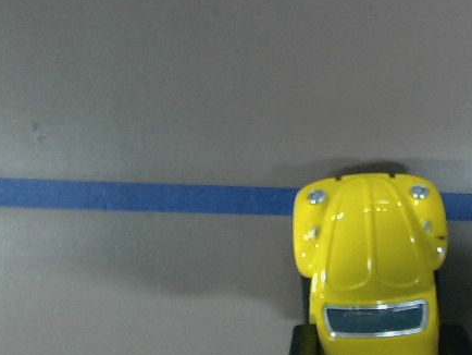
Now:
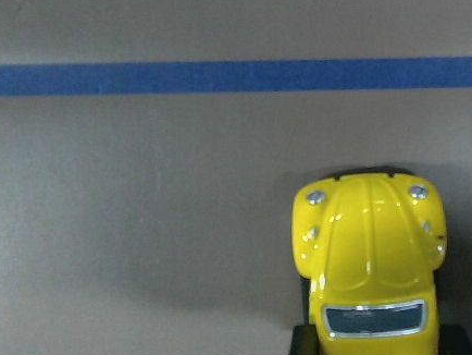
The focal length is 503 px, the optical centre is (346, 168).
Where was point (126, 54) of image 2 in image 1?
[135, 175]
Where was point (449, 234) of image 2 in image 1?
hidden
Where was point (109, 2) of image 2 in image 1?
[122, 127]
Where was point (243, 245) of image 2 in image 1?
[234, 354]
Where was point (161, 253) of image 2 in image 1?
out of view
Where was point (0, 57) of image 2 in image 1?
[14, 170]
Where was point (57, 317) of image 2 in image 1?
out of view
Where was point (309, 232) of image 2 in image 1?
moved
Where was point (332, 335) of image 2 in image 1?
moved
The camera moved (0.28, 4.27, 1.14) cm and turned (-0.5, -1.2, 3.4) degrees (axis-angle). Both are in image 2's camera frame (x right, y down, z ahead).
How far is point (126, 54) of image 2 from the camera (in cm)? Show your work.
In image 1: (135, 175)
Lens distortion: small
Without the rotation = (135, 175) rotated by (0.5, 1.2, -3.4) degrees = (148, 183)
Shift in y = 183 - 54 = 129 px
Pixels from centre = 183 - 168 = 15 px
Depth = (focal length * move down - pixels from centre * move ahead) / shift = (503 * 4.27 - 15 * 1.14) / 129 = (2147.81 - 17.1) / 129 = 2130.71 / 129 = 16.5 cm
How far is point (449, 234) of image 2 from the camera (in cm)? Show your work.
In image 1: hidden, so can't triangulate
Depth ≈ 17.8 cm
